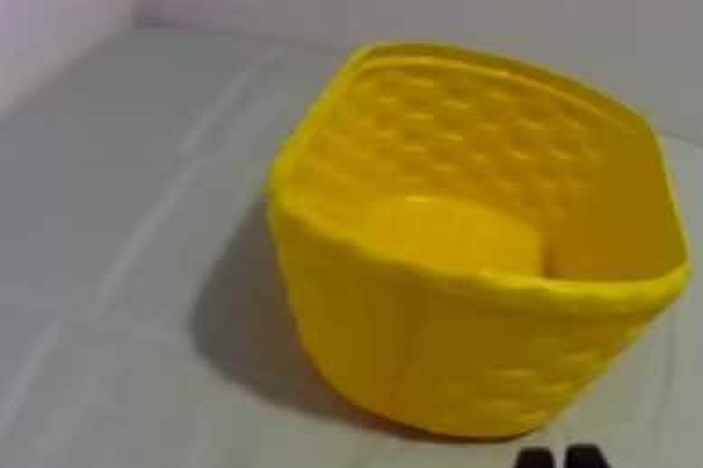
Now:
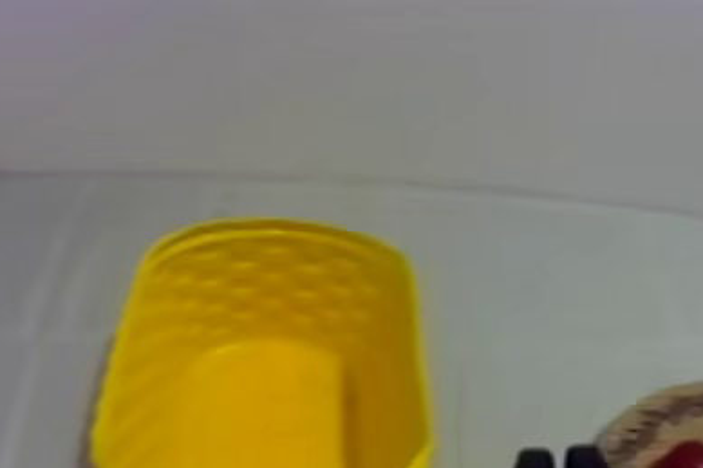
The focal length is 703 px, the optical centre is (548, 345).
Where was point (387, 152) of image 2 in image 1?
[599, 82]
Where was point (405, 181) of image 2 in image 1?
hidden
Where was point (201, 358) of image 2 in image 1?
[385, 201]
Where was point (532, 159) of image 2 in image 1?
out of view
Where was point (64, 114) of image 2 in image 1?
out of view
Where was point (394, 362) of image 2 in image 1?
[622, 220]
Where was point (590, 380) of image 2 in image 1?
out of view
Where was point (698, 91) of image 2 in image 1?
out of view
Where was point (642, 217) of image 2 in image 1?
out of view
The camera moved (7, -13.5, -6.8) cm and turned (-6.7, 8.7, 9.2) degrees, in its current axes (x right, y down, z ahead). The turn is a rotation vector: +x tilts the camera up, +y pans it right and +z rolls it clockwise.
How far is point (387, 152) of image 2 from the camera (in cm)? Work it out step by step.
Same point in image 1: (599, 82)
Lens distortion: too large to triangulate
Depth ~ 69.4 cm
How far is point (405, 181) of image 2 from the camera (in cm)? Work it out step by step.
Same point in image 1: hidden, so can't triangulate
Depth ~ 72.6 cm
